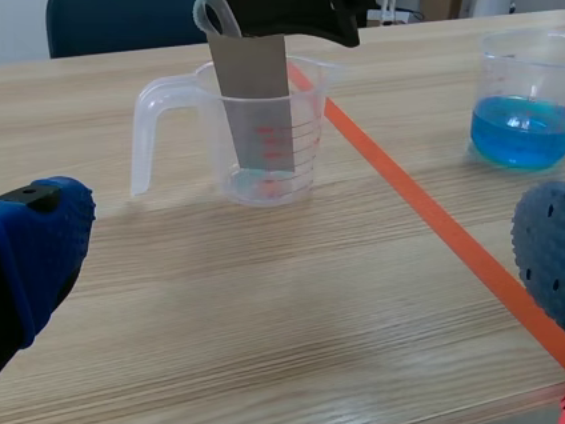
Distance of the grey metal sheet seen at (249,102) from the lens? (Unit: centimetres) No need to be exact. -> 30 cm
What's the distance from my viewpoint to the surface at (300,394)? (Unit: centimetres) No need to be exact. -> 24 cm
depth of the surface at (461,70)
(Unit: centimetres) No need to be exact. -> 62 cm
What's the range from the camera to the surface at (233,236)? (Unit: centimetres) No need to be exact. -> 34 cm
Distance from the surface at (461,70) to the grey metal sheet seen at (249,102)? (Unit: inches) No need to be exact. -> 16 in
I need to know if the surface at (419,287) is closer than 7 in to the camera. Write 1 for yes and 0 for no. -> 0
